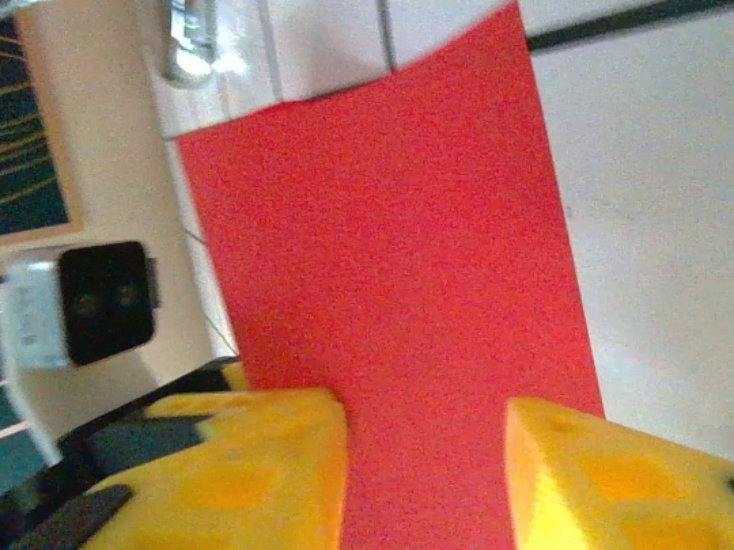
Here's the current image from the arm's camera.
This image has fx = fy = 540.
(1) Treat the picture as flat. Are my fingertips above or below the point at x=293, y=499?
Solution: The fingertips appear above the point at x=293, y=499 in the picture.
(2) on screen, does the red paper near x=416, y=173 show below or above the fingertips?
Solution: In the shot, the red paper near x=416, y=173 is above the fingertips.
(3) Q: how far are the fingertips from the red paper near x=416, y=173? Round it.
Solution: The gap from the gripper tips to the red paper near x=416, y=173 is around 3 in.
